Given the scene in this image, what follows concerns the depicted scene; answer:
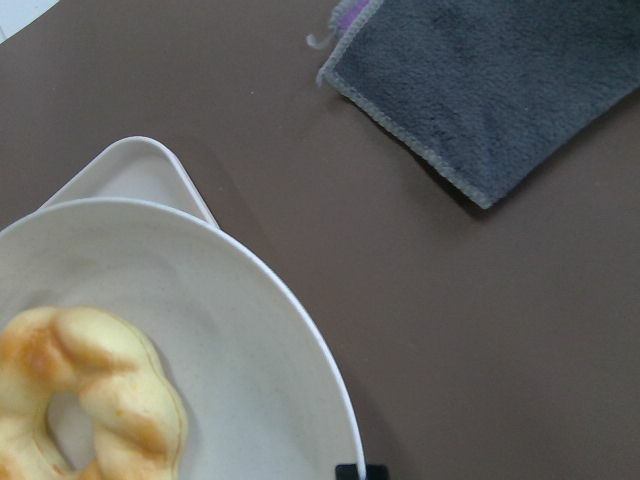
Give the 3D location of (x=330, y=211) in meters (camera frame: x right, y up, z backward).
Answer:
(0.005, 0.014, -0.247)

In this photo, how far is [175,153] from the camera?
28.0 cm

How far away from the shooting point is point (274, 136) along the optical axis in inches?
10.22

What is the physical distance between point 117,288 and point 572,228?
208 millimetres

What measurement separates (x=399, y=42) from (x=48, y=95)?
0.24 metres

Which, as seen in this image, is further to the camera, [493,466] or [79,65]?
[79,65]

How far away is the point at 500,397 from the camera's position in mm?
216

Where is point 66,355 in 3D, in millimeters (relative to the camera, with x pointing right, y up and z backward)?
(-106, -49, -193)

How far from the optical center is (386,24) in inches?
9.36

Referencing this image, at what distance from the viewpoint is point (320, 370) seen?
0.557ft

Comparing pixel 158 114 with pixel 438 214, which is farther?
pixel 158 114

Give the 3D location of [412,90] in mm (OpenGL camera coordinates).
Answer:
(46, 75, -233)

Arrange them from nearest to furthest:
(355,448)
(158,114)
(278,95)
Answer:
(355,448) < (278,95) < (158,114)

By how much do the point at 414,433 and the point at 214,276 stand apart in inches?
4.94

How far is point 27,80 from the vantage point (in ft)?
1.05

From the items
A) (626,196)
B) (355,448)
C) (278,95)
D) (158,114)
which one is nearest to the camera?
(355,448)

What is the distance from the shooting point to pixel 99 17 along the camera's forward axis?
30.4 cm

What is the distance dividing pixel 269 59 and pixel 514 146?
14.2 cm

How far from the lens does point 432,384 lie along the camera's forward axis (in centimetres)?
22.5

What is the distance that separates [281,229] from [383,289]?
0.213 feet

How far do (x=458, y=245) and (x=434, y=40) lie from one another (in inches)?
4.04

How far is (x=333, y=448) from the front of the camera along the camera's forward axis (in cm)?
16.9
